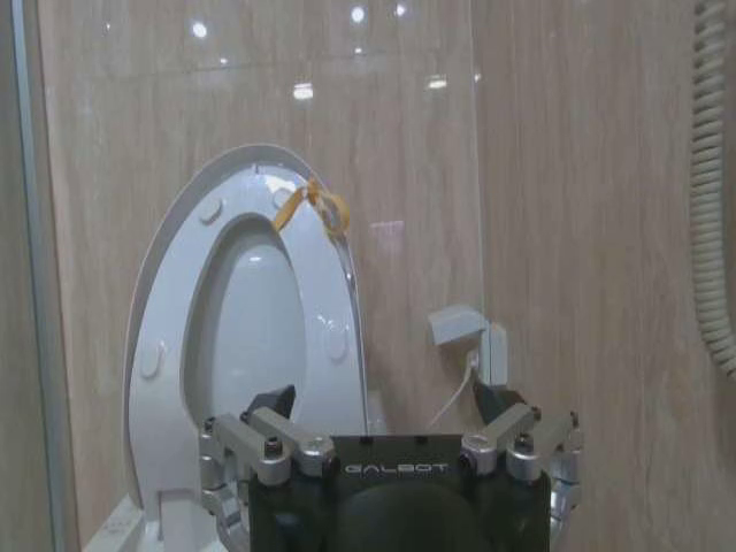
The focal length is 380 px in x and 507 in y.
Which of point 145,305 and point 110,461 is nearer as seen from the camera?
point 145,305

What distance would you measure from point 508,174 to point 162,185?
80.6 cm

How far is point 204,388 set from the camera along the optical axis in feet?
2.016

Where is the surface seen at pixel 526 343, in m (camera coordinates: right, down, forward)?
(0.283, 0.091, 0.685)

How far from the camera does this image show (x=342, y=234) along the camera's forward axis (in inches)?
23.65

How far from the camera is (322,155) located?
3.007ft

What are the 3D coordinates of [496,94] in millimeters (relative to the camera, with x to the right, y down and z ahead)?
(256, -284, 772)

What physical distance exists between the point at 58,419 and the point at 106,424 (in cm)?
11.7

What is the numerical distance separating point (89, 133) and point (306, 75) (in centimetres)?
55.0

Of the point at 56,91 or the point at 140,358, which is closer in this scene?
the point at 140,358

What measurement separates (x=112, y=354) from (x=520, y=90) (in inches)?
40.58

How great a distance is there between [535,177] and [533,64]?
138 mm

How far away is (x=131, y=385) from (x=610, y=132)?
706mm

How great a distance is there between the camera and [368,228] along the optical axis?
925mm

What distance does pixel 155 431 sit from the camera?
566 millimetres

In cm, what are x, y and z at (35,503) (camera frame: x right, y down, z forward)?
(-80.9, 40.7, 88.5)

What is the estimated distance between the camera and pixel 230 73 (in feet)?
2.986

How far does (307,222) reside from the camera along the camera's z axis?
61.6cm

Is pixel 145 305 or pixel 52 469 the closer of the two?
pixel 145 305

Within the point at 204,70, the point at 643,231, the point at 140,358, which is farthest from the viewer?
the point at 204,70

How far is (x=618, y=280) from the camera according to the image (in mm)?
425

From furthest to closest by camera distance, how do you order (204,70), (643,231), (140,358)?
1. (204,70)
2. (140,358)
3. (643,231)

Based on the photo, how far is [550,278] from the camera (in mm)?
580
